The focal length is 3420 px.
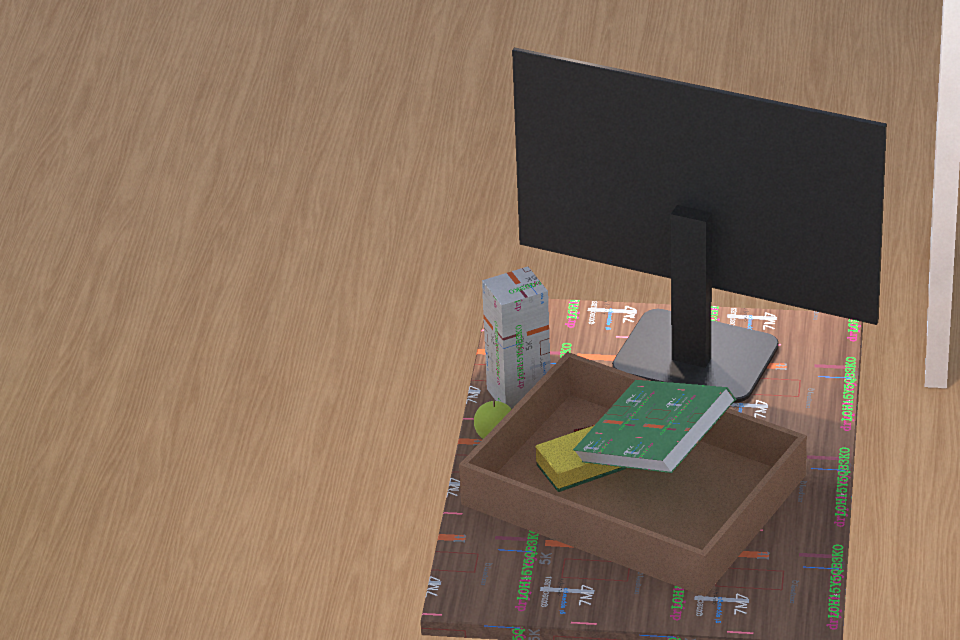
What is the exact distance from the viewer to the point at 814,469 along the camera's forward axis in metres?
4.958

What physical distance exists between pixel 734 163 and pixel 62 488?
6.241 ft

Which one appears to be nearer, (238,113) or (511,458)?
(511,458)

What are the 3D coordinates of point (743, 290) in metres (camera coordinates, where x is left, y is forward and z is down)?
(-0.389, 5.057, -0.044)

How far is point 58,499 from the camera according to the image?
6326 millimetres

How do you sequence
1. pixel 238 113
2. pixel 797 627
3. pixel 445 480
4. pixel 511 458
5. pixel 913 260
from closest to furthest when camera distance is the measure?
pixel 797 627 < pixel 511 458 < pixel 445 480 < pixel 913 260 < pixel 238 113

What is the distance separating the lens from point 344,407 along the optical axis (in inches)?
256.31

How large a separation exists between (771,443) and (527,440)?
36.3 cm

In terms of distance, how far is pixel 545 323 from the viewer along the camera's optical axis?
16.461ft

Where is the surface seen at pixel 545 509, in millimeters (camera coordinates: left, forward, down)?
(-92, 4831, 267)

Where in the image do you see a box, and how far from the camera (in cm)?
[515,334], 500.4 cm

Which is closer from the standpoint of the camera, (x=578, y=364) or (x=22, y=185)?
(x=578, y=364)

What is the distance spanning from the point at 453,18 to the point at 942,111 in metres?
1.755

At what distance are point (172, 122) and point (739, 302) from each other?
1.358 m

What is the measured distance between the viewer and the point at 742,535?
4803 millimetres

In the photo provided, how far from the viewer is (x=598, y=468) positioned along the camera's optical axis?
16.216 feet

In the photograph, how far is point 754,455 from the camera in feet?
16.302

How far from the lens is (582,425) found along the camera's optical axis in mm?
5053

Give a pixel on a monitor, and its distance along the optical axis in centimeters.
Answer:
(699,205), 499.8 centimeters
